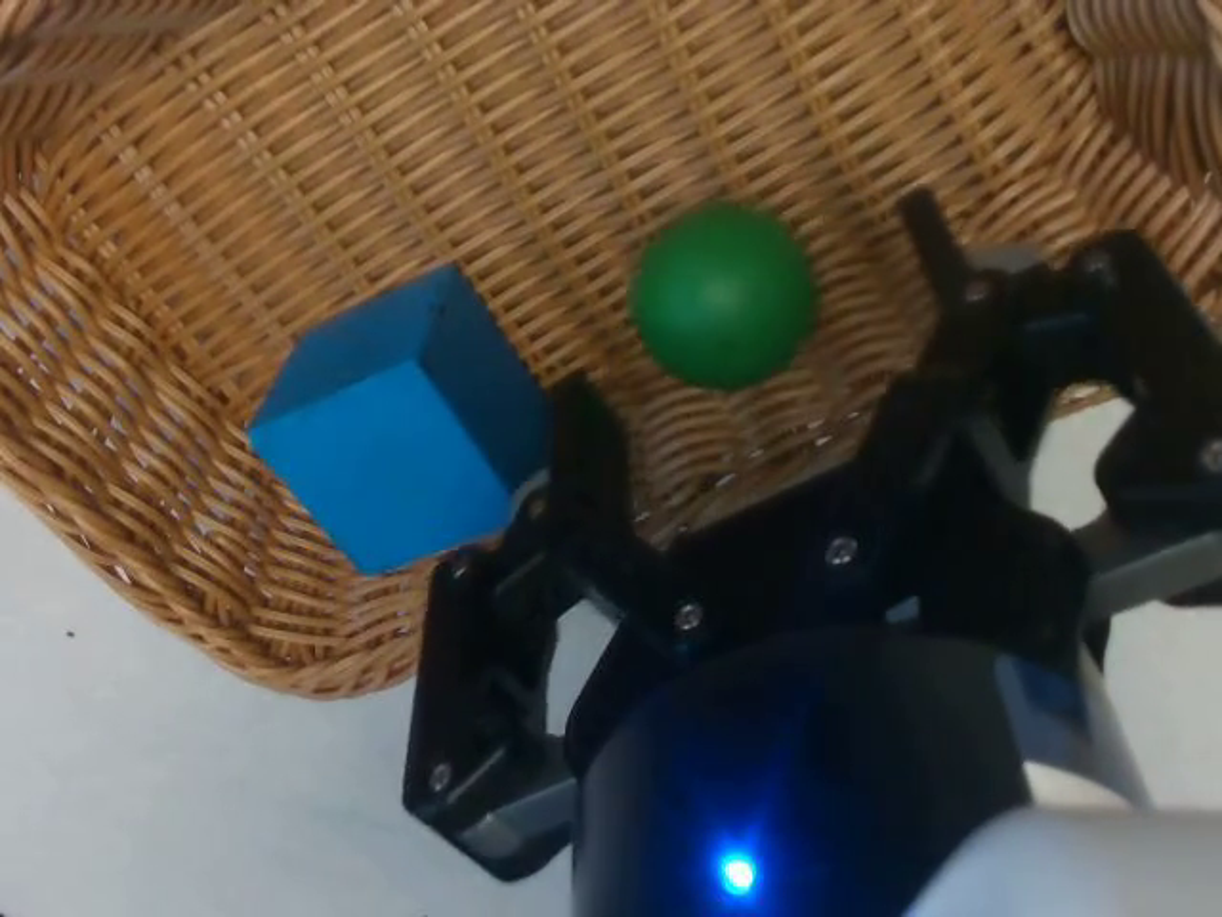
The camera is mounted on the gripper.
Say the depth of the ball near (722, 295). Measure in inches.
10.4 in
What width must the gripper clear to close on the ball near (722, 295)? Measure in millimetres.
44 mm
